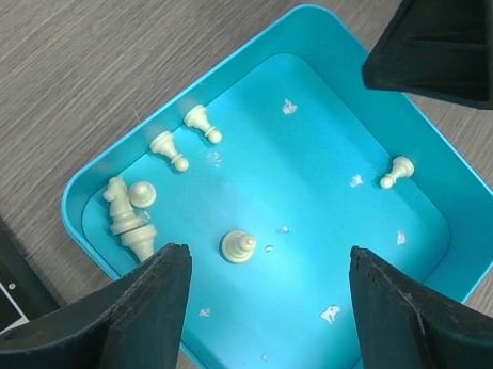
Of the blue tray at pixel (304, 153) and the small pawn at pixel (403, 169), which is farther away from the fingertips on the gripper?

the small pawn

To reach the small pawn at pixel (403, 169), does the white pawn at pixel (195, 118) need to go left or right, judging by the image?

right

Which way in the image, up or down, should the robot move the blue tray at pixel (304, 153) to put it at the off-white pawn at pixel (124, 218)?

down

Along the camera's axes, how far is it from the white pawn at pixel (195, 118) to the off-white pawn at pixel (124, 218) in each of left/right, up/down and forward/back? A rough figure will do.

34 millimetres to the left, 59 millimetres down, 24 millimetres back

